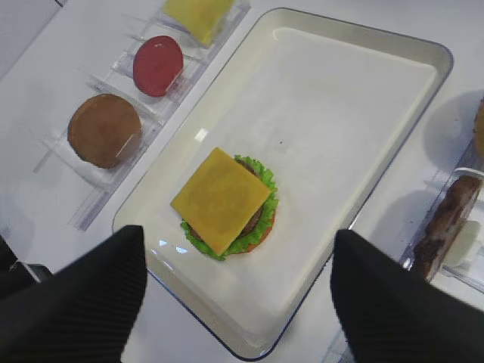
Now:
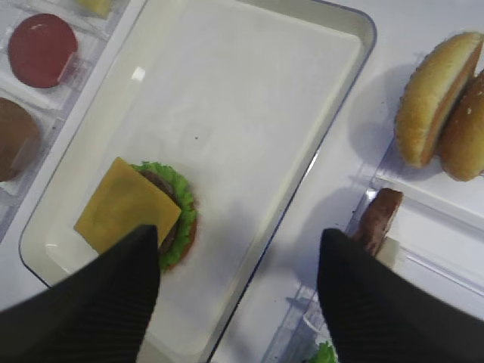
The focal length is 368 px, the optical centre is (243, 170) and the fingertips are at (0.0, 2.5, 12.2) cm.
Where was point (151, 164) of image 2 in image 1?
[242, 158]
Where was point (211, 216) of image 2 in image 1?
[290, 208]
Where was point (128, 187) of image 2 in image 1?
[225, 171]
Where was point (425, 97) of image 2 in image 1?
out of view
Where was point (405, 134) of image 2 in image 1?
out of view
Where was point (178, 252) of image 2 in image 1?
[259, 234]
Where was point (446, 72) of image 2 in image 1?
out of view
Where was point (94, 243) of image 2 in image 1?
[188, 217]
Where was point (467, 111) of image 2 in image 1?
out of view
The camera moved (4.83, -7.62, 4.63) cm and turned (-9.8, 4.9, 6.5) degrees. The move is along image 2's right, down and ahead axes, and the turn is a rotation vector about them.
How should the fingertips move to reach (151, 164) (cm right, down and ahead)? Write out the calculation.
Match in image 1: (242, 158)
Lens distortion: small
Without the rotation = (242, 158) rotated by (9.8, -4.9, -6.5) degrees = (205, 96)
Disparity in y = 96 - 164 = -68 px
Pixels from centre = 96 - 170 = -74 px
Depth = (focal length * move down - pixels from centre * move ahead) / disparity = (368 * (-7.62) - (-74) * 4.63) / (-68) = (-2804.16 - (-342.62)) / (-68) = -2461.54 / (-68) = 36.2 cm
Right of the camera = (x - centre x) * depth / focal length = (151 - 243) * 36.2 / 368 = -9.1 cm
Down from the camera = (y - centre y) * depth / focal length = (164 - 170) * 36.2 / 368 = -0.6 cm
From the fingertips = (right, down, depth) - fingertips = (-9.1, -0.6, 36.2) - (0.0, 2.5, 12.2) = (-9.1, -3.1, 24.0) cm
Would the fingertips close on that exact spot? no
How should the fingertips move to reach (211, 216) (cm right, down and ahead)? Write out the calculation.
Match in image 1: (290, 208)
Lens distortion: small
Without the rotation = (290, 208) rotated by (9.8, -4.9, -6.5) degrees = (259, 141)
Disparity in y = 141 - 216 = -75 px
Pixels from centre = 141 - 170 = -29 px
Depth = (focal length * move down - pixels from centre * move ahead) / disparity = (368 * (-7.62) - (-29) * 4.63) / (-75) = (-2804.16 - (-134.27)) / (-75) = -2669.89 / (-75) = 35.6 cm
Right of the camera = (x - centre x) * depth / focal length = (211 - 243) * 35.6 / 368 = -3.1 cm
Down from the camera = (y - centre y) * depth / focal length = (216 - 170) * 35.6 / 368 = 4.5 cm
From the fingertips = (right, down, depth) - fingertips = (-3.1, 4.5, 35.6) - (0.0, 2.5, 12.2) = (-3.1, 2.0, 23.4) cm
Would the fingertips close on that exact spot? no
